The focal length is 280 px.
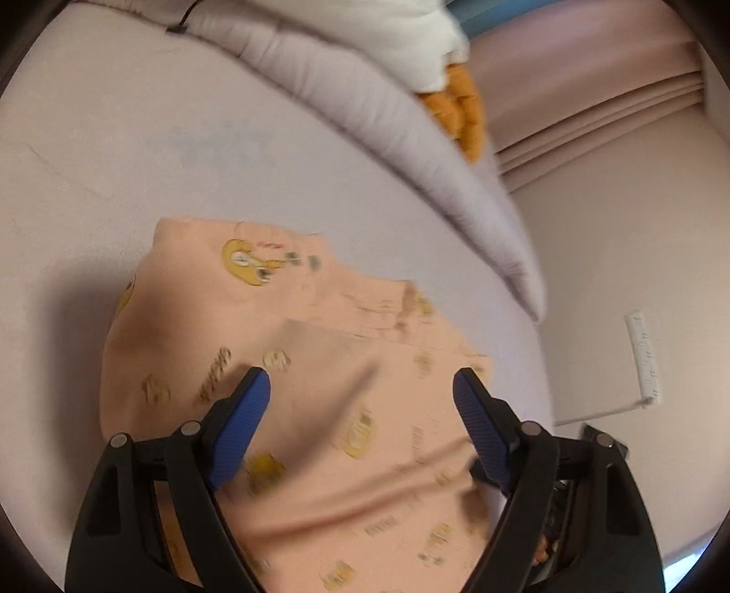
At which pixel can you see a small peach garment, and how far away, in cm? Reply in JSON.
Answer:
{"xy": [320, 365], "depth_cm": 14.6}

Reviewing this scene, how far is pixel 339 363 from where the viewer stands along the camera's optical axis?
155mm

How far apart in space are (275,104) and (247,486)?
10.72 inches

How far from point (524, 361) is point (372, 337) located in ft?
1.399

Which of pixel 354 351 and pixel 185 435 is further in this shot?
pixel 354 351

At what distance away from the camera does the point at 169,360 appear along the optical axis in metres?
0.090

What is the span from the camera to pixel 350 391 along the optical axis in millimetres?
152

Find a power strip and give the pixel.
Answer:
(643, 361)

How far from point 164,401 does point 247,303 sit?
6.1 cm

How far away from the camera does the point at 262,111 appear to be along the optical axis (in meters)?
0.180

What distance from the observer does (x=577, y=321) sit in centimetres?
90.8

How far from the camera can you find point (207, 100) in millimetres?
141

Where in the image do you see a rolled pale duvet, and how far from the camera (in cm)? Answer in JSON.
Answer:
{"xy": [365, 105], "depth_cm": 22.2}

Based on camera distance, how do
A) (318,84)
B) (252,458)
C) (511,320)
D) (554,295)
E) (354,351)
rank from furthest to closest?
(554,295), (511,320), (318,84), (354,351), (252,458)

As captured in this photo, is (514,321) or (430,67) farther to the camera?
(514,321)

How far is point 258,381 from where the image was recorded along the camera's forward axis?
106 mm

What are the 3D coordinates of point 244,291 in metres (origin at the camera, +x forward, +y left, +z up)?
(0.126, 0.058, 0.004)

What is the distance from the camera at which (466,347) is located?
0.285 m

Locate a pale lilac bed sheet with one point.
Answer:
[114,160]

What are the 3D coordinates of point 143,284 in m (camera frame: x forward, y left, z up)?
(0.090, 0.092, 0.006)

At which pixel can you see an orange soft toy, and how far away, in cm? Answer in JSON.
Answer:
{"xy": [456, 110], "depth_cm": 38.1}

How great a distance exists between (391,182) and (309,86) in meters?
0.137
